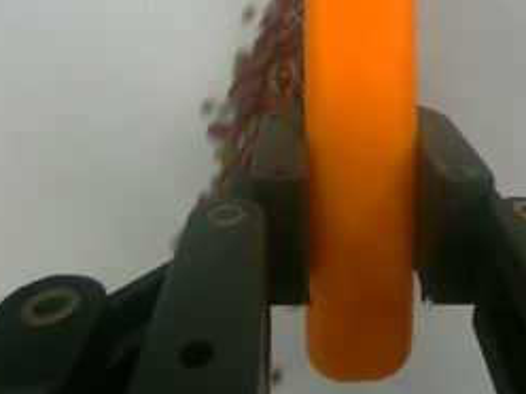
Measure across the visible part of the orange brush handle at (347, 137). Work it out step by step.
True span ≈ 2.1 cm
Opposite edges: (306, 137), (414, 137)
Span in pixels = 414 - 306 = 108 px
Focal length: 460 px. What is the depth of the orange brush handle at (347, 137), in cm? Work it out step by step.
Depth = focal length × true span / span in pixels = 460 × 2.1 / 108 = 8.9 cm
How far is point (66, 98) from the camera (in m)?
0.20
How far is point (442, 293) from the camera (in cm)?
8.4
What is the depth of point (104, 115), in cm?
19.2
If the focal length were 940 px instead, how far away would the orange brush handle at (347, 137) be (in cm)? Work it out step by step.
Depth = focal length × true span / span in pixels = 940 × 2.1 / 108 = 18.3 cm
